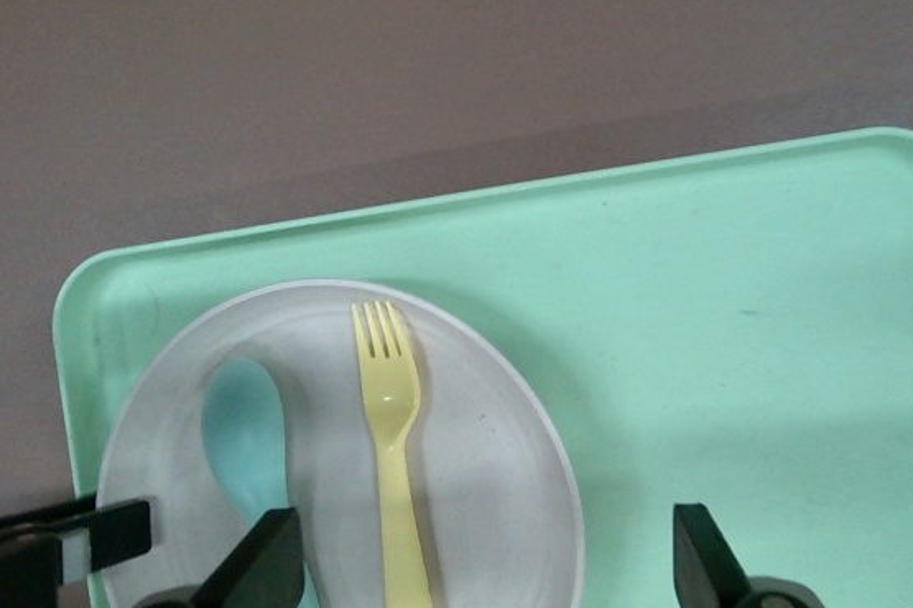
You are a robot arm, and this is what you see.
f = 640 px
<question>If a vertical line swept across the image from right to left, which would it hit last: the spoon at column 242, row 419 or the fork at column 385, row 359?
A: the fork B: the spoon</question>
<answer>B</answer>
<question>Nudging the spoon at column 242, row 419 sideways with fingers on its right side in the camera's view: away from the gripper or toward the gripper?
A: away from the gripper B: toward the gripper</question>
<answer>A</answer>
